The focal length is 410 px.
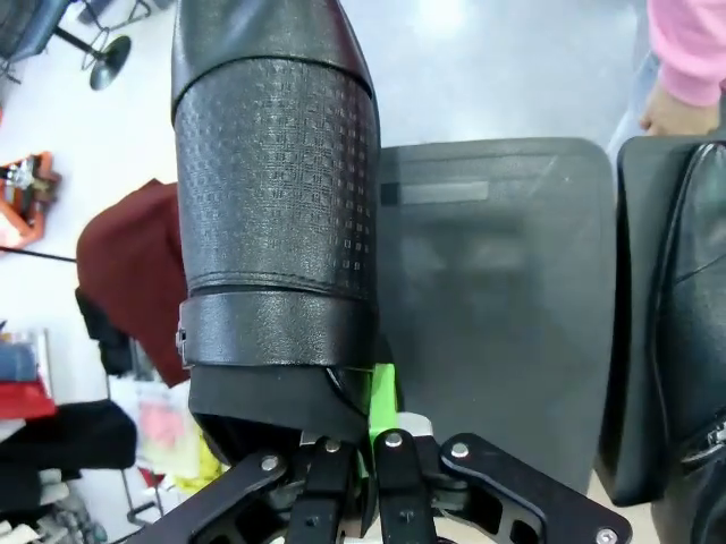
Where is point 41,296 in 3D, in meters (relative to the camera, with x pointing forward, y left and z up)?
(1.948, 1.964, -0.103)

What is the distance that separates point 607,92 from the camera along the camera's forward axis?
1090 mm

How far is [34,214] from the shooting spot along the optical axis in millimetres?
1859

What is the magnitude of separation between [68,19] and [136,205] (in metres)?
2.96

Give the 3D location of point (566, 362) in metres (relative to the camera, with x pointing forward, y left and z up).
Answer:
(0.224, -0.120, -0.050)

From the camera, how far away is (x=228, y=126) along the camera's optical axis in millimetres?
111

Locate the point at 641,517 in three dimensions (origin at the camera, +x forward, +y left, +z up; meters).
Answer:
(0.269, -0.250, -0.216)

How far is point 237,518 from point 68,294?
239.0cm

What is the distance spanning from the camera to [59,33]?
1550 mm

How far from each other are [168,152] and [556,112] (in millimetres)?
1576

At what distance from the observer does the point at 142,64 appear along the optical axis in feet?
5.87

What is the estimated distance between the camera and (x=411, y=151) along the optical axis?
229mm

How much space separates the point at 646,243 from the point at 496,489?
0.19 metres

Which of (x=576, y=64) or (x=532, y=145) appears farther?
(x=576, y=64)

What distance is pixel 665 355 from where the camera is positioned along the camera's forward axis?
0.19 metres

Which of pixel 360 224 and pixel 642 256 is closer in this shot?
pixel 360 224

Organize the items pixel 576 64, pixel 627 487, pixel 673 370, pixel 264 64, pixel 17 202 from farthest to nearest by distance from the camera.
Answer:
pixel 17 202
pixel 576 64
pixel 627 487
pixel 673 370
pixel 264 64

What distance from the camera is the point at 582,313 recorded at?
0.712ft

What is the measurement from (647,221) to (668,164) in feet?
0.12

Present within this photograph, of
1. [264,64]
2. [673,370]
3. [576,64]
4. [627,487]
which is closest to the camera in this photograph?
[264,64]

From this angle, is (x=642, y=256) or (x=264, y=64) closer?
(x=264, y=64)

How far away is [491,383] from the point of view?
0.781 ft

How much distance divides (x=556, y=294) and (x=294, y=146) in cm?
17.4
